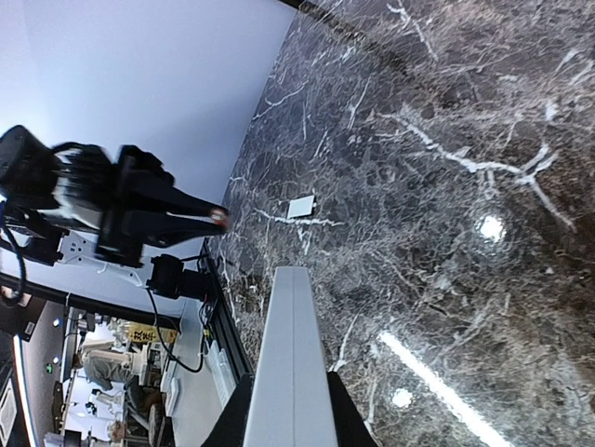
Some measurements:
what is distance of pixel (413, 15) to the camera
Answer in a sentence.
The camera sees pixel (413, 15) at a depth of 28.9 cm.
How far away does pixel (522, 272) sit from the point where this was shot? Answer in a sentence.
Relative to the camera, pixel (522, 272) sits at a depth of 14.8 cm.
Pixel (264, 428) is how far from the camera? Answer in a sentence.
From where the picture was taken, pixel (264, 428) is about 5.8 cm away.
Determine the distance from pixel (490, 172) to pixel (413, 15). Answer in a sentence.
The distance separating pixel (490, 172) and pixel (413, 15) is roughly 22.9 cm.
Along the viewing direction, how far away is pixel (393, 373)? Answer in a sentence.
Measured from the camera, pixel (393, 373) is 21.1 cm away.
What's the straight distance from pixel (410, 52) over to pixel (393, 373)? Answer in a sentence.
The real-world distance between pixel (410, 52) and pixel (393, 373) is approximately 30.3 cm.
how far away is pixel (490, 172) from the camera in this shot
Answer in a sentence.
Seen from the camera, pixel (490, 172) lies at a depth of 18.2 cm.
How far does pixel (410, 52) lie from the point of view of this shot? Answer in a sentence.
The z-distance from the camera to pixel (410, 52) is 28.3 cm.
